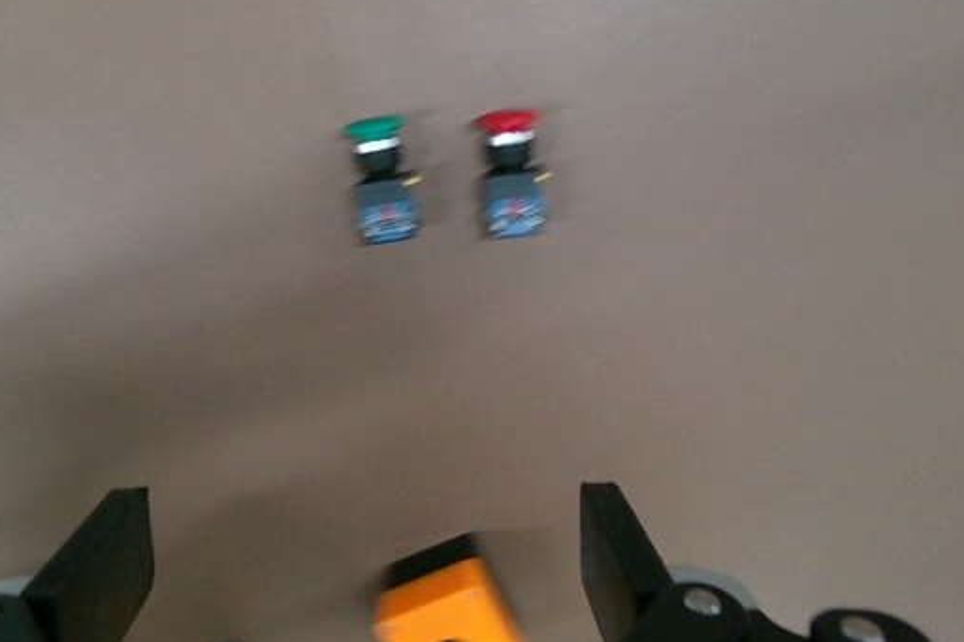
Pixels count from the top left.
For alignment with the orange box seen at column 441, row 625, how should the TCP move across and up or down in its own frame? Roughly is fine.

3 cm to the right and 24 cm down

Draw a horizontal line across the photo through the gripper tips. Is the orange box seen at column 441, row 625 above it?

no

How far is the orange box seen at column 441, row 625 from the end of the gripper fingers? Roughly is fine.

37 cm

